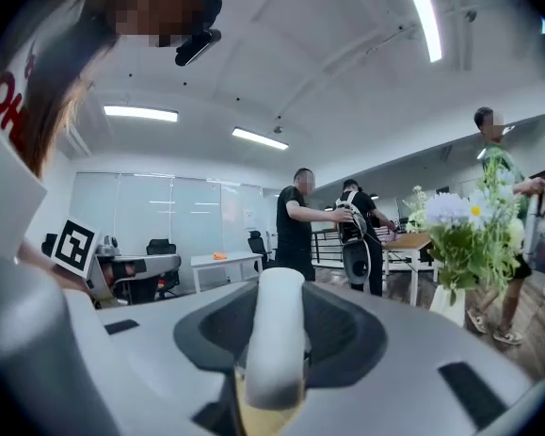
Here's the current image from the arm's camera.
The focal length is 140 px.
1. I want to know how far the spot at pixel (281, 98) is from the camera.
Looks like 2.18 meters.
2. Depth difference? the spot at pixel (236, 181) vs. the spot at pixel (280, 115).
Roughly 0.59 meters farther from the camera.
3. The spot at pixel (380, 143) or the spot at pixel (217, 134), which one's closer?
the spot at pixel (380, 143)
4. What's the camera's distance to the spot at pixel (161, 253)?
1.86 meters from the camera.
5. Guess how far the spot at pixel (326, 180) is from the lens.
3.05 meters from the camera.
